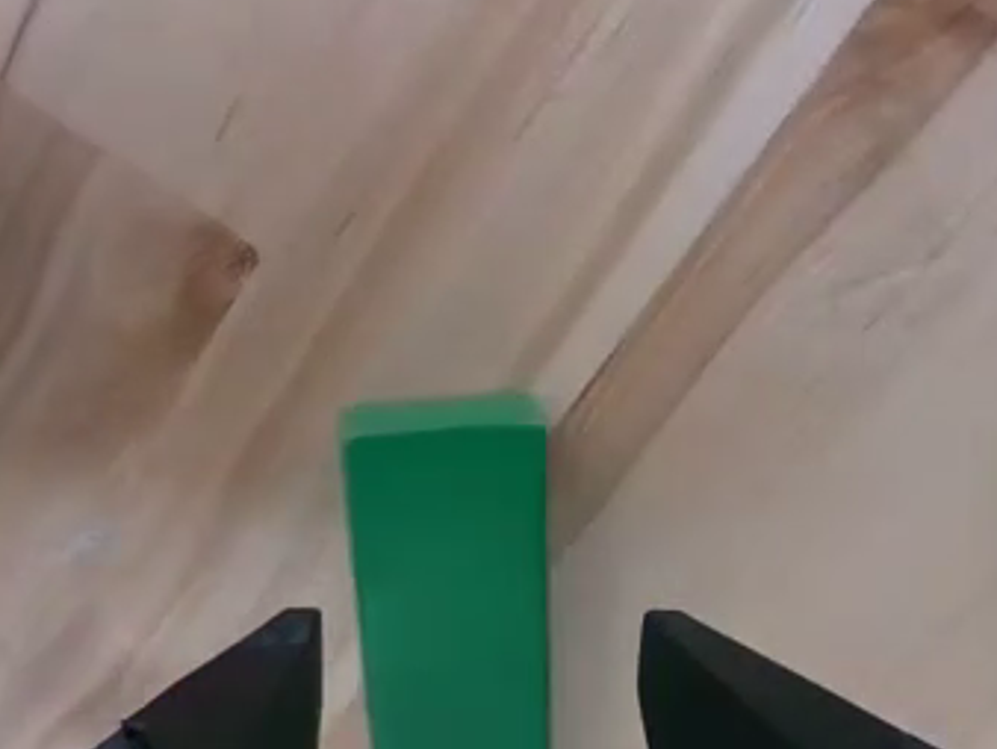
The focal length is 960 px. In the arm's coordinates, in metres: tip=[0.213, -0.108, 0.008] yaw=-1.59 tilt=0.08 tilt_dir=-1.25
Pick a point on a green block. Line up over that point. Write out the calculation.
Green block: at (449, 647)
Spot straight below the gripper: (485, 615)
Offset right in the picture ≈ -0.005 m
Offset up in the picture ≈ -0.004 m
Picture right, in the arm's axes = (cos(yaw), sin(yaw)) = (cos(-1.59), sin(-1.59)) = (-0.019, -1.000)
Picture up, in the arm's axes = (-sin(yaw), cos(yaw)) = (1.000, -0.019)
Move = offset right × picture right + offset up × picture up = -0.005 × (-0.019, -1.000) + (-0.004) × (1.000, -0.019) = (-0.004, 0.005) m
New position = tip + move = (0.213, -0.108) + (-0.004, 0.005) = (0.209, -0.103) m
Length of the move = √((-0.004)² + 0.005²) = 0.006 m
Lined up before moving (within 0.02 m)? 0.006 < 0.02, so yes
